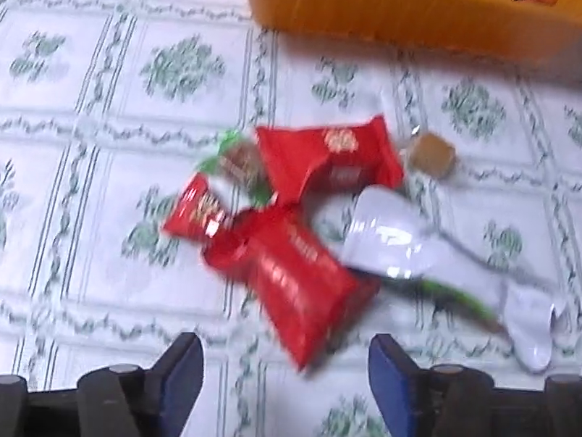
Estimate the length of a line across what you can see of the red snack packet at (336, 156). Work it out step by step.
True span ≈ 6.4 cm
Opposite edges: (265, 167), (393, 148)
Span in pixels = √((393 − 265)² + (167 − 148)²) = 129 px
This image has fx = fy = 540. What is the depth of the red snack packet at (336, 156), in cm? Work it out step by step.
Distance = focal length × true span ÷ span in pixels = 540 × 6.4 ÷ 129 = 26.8 cm
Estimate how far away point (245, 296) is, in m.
0.234
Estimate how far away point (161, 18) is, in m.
0.313
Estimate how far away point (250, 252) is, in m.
0.221
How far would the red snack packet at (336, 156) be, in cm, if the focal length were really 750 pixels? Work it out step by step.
Distance = focal length × true span ÷ span in pixels = 750 × 6.4 ÷ 129 = 37.2 cm
